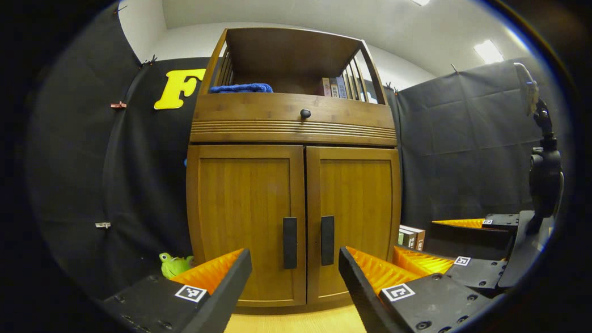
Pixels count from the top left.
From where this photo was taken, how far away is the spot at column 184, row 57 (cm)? 85.2 centimeters.
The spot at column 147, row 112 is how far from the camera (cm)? 70.2 centimeters.
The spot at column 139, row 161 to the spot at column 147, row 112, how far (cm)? 30.8 centimeters.
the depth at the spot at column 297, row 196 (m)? 0.413 meters.
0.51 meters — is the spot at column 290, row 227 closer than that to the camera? Yes.
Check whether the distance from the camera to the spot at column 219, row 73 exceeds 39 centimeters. Yes.
